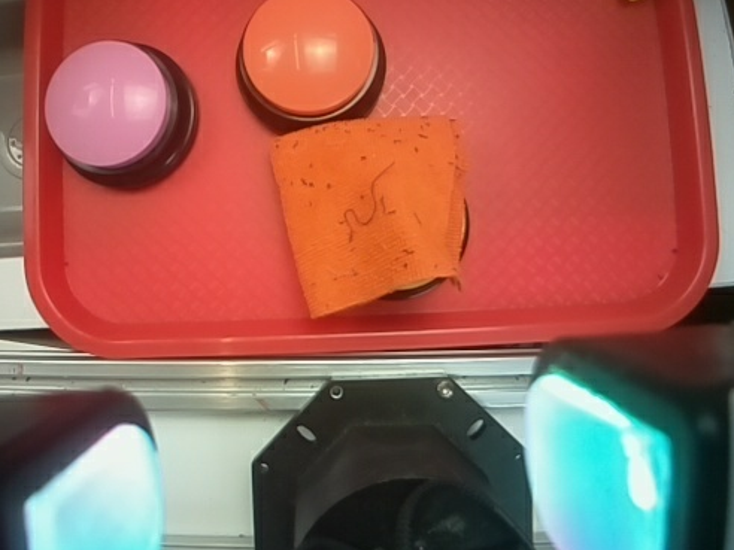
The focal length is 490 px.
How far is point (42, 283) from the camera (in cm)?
28.6
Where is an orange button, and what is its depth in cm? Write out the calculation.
Location: (312, 52)
Edges: (239, 53), (379, 53)
Size in the image = 379 − 239 = 140 px
Physical size ≈ 7.6 cm
Distance from the camera = focal length × physical size ÷ size in the image = 490 × 7.6 ÷ 140 = 26.6 cm
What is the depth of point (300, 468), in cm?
26.5
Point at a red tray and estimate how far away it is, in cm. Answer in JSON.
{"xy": [596, 178], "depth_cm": 29.6}
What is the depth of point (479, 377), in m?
0.284
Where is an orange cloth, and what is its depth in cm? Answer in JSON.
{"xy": [373, 210], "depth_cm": 23.3}
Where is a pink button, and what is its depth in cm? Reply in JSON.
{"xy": [114, 108], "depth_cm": 26.5}
